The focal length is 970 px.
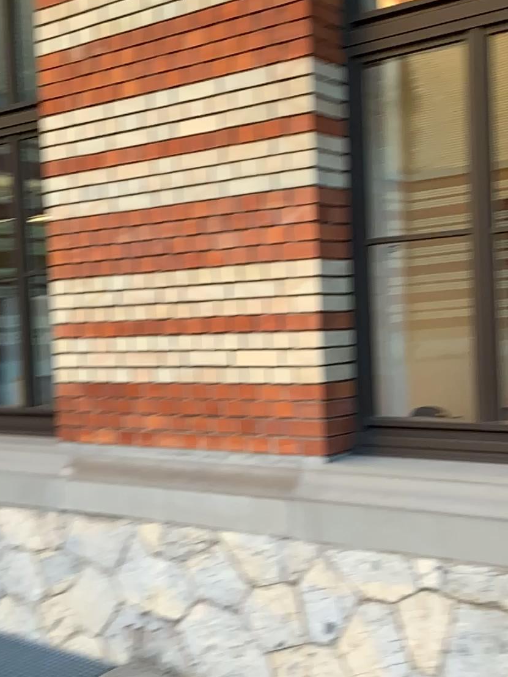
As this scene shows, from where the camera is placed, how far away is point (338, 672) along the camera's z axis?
3639mm

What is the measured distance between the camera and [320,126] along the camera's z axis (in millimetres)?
3773

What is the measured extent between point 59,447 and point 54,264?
880 mm

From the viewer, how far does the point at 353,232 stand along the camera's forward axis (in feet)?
12.8

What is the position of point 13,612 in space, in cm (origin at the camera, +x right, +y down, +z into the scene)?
(-117, 134, 476)

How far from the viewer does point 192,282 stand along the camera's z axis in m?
4.16

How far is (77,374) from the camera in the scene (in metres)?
4.65

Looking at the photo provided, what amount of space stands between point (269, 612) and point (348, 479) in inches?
25.9

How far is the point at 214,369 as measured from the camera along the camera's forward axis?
13.5 feet

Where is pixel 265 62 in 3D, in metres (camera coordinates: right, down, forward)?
(0.05, -1.09, 3.86)

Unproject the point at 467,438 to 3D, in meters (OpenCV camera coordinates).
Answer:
(0.80, 0.38, 3.64)

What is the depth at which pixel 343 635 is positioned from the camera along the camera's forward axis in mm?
3622

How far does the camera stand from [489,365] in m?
3.62

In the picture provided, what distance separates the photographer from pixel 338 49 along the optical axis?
3.85 metres

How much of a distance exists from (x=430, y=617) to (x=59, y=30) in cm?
311

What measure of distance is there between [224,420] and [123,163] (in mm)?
1249
